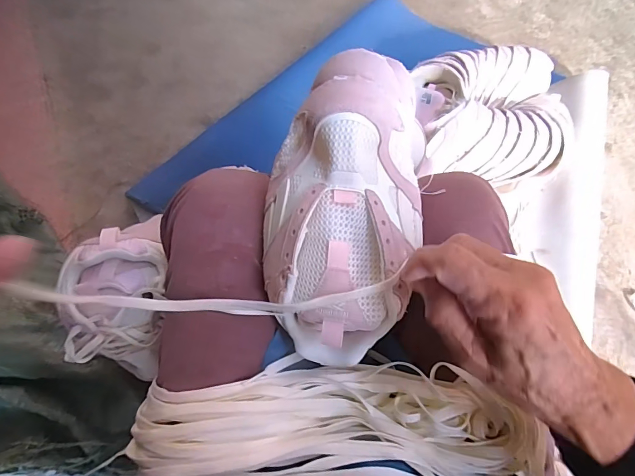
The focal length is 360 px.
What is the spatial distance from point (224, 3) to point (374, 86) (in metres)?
0.93

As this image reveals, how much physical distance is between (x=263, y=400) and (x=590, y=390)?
0.22 m

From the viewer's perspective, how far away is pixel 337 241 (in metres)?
0.26

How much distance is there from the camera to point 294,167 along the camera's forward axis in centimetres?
28.6

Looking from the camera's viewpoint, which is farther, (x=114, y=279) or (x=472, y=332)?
(x=114, y=279)

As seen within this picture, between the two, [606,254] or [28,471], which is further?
[606,254]

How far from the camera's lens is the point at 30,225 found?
0.74 m

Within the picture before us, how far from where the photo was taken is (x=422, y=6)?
96.7cm

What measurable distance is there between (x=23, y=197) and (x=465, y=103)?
0.91 metres

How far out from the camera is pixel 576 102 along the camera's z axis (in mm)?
832

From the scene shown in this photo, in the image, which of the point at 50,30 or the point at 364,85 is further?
the point at 50,30

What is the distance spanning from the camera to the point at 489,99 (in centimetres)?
76.0

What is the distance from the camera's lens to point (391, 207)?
10.79 inches

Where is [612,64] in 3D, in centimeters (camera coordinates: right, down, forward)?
(85.1, -49.9, 97.9)

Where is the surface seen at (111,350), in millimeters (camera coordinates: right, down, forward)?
(-242, 134, 450)

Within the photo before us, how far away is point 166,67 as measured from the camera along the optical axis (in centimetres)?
90.2

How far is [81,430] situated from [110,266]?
316mm

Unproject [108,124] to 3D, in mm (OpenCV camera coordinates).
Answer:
(-464, -254, 848)

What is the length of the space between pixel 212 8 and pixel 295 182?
0.94 m

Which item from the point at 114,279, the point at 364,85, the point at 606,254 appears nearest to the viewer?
the point at 364,85

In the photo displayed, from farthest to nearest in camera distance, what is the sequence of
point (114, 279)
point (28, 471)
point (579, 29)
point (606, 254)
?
point (579, 29) > point (606, 254) > point (28, 471) > point (114, 279)

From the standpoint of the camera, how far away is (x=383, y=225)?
10.30 inches

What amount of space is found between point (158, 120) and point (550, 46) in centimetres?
106.6
